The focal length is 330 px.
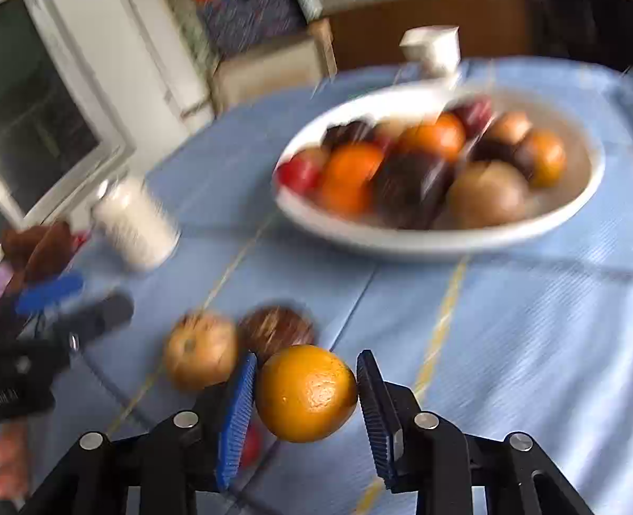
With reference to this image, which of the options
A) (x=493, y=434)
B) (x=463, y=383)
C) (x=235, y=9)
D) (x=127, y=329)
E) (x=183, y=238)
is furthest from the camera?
(x=235, y=9)

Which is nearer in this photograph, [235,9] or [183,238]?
[183,238]

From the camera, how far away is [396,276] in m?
0.18

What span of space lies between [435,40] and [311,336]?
1.257 feet

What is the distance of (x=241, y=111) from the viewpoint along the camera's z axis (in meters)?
0.62

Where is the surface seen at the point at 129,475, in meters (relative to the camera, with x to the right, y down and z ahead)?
(-0.047, 0.054, 0.058)

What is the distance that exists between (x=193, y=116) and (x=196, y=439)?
1.68 metres

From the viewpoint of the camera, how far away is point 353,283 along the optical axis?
191 millimetres

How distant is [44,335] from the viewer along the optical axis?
98mm

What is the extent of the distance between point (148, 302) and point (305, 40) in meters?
1.27

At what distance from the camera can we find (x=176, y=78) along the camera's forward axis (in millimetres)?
1303

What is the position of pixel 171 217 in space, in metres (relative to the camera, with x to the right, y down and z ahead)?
(-0.173, -0.050, 0.360)

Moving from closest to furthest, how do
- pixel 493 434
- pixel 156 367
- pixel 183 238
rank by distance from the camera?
pixel 493 434 → pixel 156 367 → pixel 183 238

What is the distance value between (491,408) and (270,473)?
0.10 meters

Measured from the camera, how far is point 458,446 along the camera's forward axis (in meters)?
0.06

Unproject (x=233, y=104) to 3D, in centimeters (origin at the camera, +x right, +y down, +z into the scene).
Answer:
(-40.0, -75.2, 143.1)

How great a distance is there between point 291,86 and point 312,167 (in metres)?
1.24

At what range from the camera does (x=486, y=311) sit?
5.81 inches

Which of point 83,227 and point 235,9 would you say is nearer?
point 83,227

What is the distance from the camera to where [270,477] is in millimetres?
122

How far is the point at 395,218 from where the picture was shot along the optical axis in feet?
0.58

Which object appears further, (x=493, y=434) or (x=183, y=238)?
(x=183, y=238)

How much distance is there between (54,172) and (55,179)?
3.2cm
